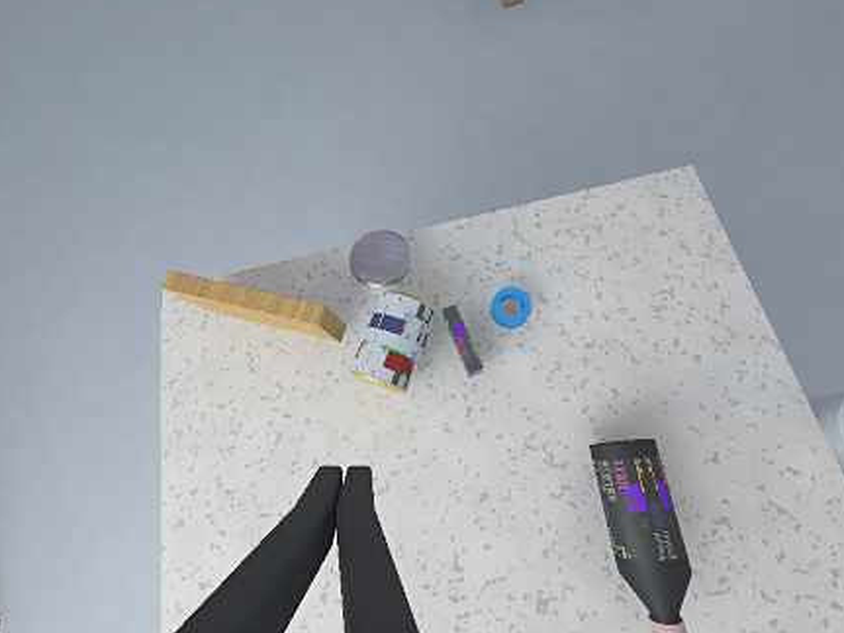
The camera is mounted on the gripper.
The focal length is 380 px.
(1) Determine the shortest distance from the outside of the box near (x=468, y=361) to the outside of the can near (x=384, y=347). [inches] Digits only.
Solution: 0.4
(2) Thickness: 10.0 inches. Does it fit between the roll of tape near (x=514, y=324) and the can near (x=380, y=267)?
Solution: No.
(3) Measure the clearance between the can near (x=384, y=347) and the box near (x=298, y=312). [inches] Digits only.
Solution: 1.6
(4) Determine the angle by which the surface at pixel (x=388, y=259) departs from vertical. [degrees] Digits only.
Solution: 90
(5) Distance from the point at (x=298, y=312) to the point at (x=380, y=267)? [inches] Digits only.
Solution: 4.9
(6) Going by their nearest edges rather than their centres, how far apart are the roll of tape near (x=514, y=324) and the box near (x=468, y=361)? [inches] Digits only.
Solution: 1.6
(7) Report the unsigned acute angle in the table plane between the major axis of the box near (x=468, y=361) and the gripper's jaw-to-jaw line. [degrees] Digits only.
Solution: 69
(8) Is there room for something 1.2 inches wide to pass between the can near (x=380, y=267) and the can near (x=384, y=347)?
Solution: No.
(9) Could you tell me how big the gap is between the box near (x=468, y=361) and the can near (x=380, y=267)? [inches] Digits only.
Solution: 2.8
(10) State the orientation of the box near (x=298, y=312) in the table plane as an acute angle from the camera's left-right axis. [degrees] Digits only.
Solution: 15
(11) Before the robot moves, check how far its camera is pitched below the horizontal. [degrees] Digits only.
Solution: 72
